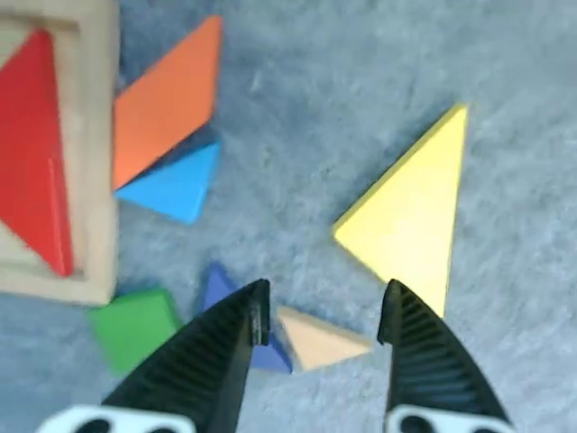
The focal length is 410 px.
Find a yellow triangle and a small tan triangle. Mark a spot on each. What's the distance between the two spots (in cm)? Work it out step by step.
Yellow triangle: at (410, 221), depth ≈ 16.5 cm
Small tan triangle: at (321, 340), depth ≈ 18.4 cm
Gap in the image plane ≈ 6.4 cm
Depth gap = 18.4 - 16.5 = 1.9 cm
Distance = √(gap in the image plane² + depth gap²) = √(6.4² + 1.9²) = 6.7 cm
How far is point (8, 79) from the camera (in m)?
0.146
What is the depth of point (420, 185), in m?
0.160
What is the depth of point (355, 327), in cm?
19.2
